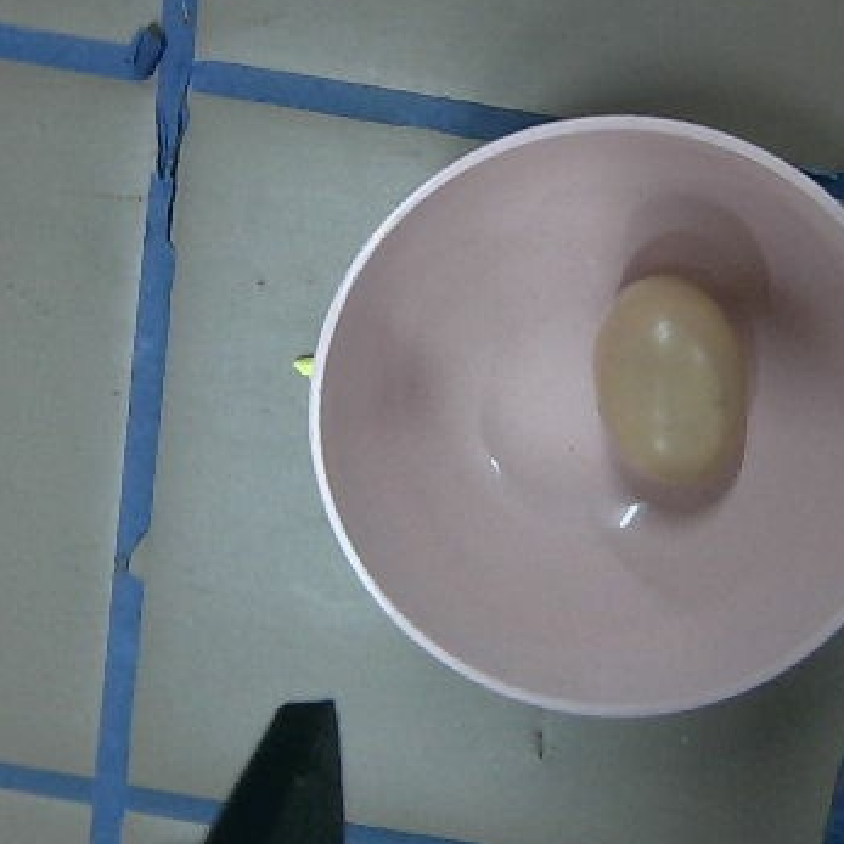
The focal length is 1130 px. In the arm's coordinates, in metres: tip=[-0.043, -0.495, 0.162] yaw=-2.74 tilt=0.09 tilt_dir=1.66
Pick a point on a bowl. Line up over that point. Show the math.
Bowl: pixel (589, 592)
Where the gripper would land: (651, 442)
Offset right in the image ≈ -0.017 m
Offset up in the image ≈ -0.048 m
Image right, in the arm's axes = (cos(yaw), sin(yaw)) = (cos(-2.74), sin(-2.74)) = (-0.920, -0.391)
Image up, in the arm's axes = (-sin(yaw), cos(yaw)) = (0.391, -0.920)
Move = offset right * image right + offset up * image up = -0.017 * (-0.920, -0.391) + (-0.048) * (0.391, -0.920) = (-0.003, 0.051) m
New position = tip + move = (-0.043, -0.495) + (-0.003, 0.051) = (-0.046, -0.444) m
Length of the move = sqrt((-0.003)^2 + 0.051^2) = 0.051 m
Lined up before moving (within 0.02 m)? 0.051 >= 0.02, so no
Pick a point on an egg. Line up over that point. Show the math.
Egg: pixel (670, 361)
Where the gripper would land: (651, 442)
Offset right in the image ≈ 0.005 m
Offset up in the image ≈ 0.021 m
Image right, in the arm's axes = (cos(yaw), sin(yaw)) = (cos(-2.74), sin(-2.74)) = (-0.920, -0.391)
Image up, in the arm's axes = (-sin(yaw), cos(yaw)) = (0.391, -0.920)
Move = offset right * image right + offset up * image up = 0.005 * (-0.920, -0.391) + 0.021 * (0.391, -0.920) = (0.004, -0.021) m
New position = tip + move = (-0.043, -0.495) + (0.004, -0.021) = (-0.039, -0.516) m
Length of the move = sqrt(0.004^2 + (-0.021)^2) = 0.021 m
Lined up before moving (within 0.02 m)? 0.021 >= 0.02, so no
